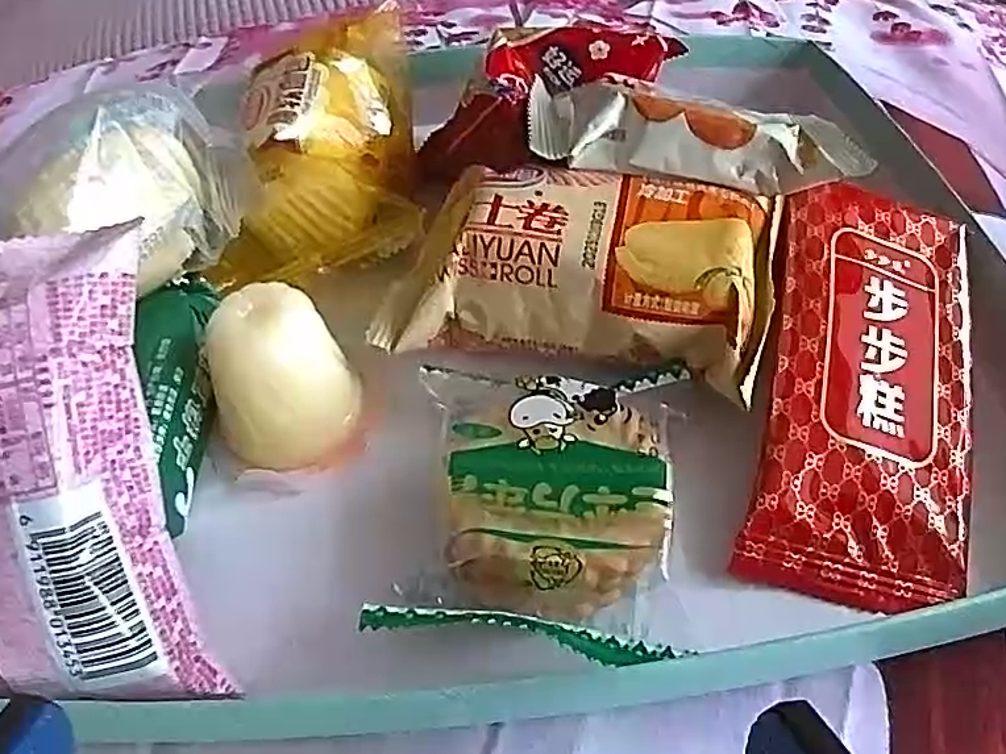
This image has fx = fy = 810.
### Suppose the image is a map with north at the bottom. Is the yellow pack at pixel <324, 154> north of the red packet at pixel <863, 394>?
no

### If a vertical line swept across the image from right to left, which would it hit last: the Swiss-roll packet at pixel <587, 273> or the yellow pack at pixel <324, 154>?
the yellow pack

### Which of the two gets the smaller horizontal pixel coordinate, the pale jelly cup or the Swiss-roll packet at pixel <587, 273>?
the pale jelly cup

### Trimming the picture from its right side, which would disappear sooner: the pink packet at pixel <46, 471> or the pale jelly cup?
the pale jelly cup

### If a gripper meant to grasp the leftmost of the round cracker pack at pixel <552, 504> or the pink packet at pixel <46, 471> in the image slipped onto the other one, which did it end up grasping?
the round cracker pack

